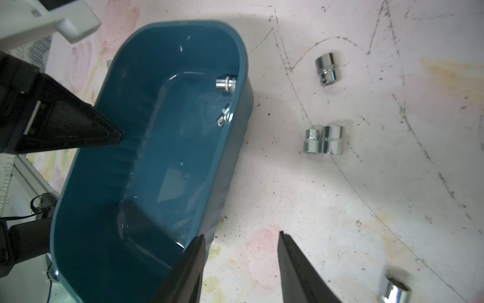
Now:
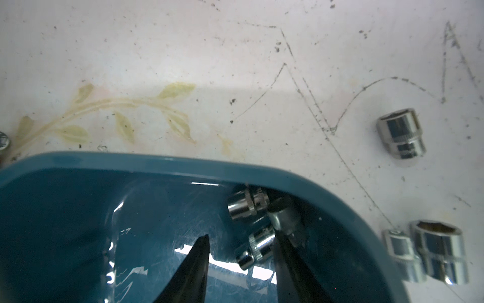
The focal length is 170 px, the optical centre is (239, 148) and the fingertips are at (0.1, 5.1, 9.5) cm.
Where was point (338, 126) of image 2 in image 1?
[295, 67]
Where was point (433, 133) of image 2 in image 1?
[357, 74]
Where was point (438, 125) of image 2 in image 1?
[361, 69]
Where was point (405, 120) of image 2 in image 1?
[324, 58]
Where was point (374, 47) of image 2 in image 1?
[329, 17]
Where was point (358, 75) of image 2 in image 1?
[314, 35]
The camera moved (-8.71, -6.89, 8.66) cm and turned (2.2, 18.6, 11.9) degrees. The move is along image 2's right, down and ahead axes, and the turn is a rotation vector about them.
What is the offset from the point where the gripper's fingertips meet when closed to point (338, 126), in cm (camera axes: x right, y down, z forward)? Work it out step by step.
In image 1: (295, 67)
Lens distortion: small
Without the rotation = (295, 67) rotated by (-2.2, -18.6, -11.9) degrees = (222, 74)
Parallax in x = 222 - 338 = -116 px
Pixels from centre = 222 - 239 = -17 px
Depth = (focal length · move right - pixels from centre · move ahead) / parallax = (170 · (-8.71) - (-17) · 8.66) / (-116) = (-1480.7 - (-147.22)) / (-116) = -1333.48 / (-116) = 11.5 cm
Right of the camera = (x - centre x) · depth / focal length = (338 - 239) · 11.5 / 170 = 6.7 cm
Down from the camera = (y - centre y) · depth / focal length = (126 - 148) · 11.5 / 170 = -1.5 cm
From the fingertips = (right, down, depth) - fingertips = (6.7, -1.5, 11.5) - (0.1, 5.1, 9.5) = (6.6, -6.6, 2.0) cm
Between the fingers? no
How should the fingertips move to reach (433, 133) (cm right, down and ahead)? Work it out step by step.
In image 1: (357, 74)
Lens distortion: small
Without the rotation = (357, 74) rotated by (-2.2, -18.6, -11.9) degrees = (274, 77)
Parallax in x = 274 - 433 = -159 px
Pixels from centre = 274 - 239 = 35 px
Depth = (focal length · move right - pixels from centre · move ahead) / parallax = (170 · (-8.71) - 35 · 8.66) / (-159) = (-1480.7 - 303.1) / (-159) = -1783.8 / (-159) = 11.2 cm
Right of the camera = (x - centre x) · depth / focal length = (433 - 239) · 11.2 / 170 = 12.8 cm
Down from the camera = (y - centre y) · depth / focal length = (133 - 148) · 11.2 / 170 = -1.0 cm
From the fingertips = (right, down, depth) - fingertips = (12.8, -1.0, 11.2) - (0.1, 5.1, 9.5) = (12.7, -6.1, 1.7) cm
Between the fingers? no
